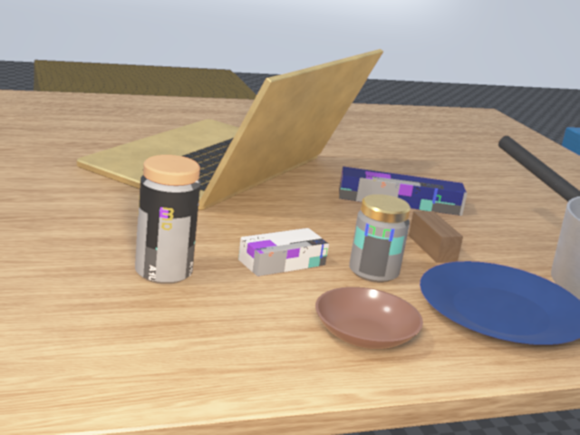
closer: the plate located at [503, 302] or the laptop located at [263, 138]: the plate
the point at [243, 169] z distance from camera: 116.5 cm
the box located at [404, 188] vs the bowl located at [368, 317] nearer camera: the bowl
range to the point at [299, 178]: 131.5 cm
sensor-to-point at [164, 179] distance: 88.5 cm
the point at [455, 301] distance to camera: 98.0 cm
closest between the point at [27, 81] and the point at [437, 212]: the point at [437, 212]
